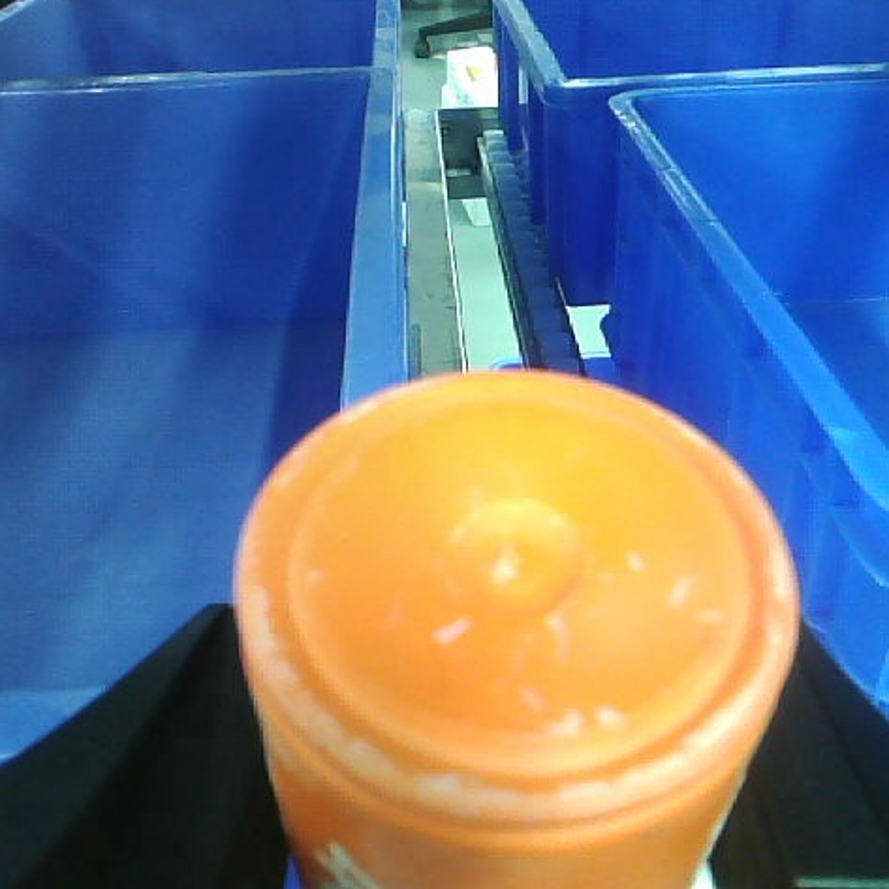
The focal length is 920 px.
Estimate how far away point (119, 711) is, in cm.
8.6
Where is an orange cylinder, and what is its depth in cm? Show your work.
Pixel: (514, 589)
Opposite edges: (239, 629), (797, 629)
Span in the image = 797 - 239 = 558 px
True span: about 4.9 cm
Distance from the camera = focal length * true span / span in the image = 920 * 4.9 / 558 = 8.1 cm
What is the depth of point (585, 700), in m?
0.075
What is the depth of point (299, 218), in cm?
58.2
